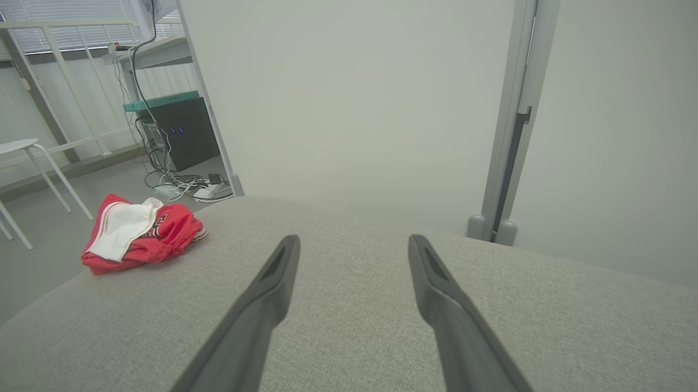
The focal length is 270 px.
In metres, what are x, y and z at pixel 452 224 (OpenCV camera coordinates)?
(0.291, 0.017, 0.747)

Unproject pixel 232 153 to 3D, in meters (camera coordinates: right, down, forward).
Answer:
(-0.475, -0.266, 1.112)

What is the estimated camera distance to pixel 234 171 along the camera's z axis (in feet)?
3.811

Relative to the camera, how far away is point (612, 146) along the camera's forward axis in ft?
1.579

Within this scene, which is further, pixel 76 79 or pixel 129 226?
pixel 76 79

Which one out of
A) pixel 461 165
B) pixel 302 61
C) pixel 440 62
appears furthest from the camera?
pixel 302 61

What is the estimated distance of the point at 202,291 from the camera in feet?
1.128

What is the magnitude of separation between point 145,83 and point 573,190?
9.967 feet

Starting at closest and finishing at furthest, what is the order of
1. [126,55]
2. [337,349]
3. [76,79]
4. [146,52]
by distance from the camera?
[337,349]
[146,52]
[126,55]
[76,79]

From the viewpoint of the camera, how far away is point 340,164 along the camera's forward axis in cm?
85.2

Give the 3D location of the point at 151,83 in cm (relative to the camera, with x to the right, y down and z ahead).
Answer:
(-178.9, -123.0, 240.5)

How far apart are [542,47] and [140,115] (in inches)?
92.20

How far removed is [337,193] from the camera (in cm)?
91.6

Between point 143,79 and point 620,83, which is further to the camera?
point 143,79

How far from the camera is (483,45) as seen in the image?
0.519 m

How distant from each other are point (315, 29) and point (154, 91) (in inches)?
102.82

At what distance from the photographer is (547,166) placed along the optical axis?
556mm

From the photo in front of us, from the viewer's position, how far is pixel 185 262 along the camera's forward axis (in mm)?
405

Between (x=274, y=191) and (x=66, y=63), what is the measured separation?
2568 millimetres

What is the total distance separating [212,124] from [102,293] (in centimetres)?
88.1

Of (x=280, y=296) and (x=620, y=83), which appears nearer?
(x=280, y=296)

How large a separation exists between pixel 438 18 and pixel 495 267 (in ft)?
1.670

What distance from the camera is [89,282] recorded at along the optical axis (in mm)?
396
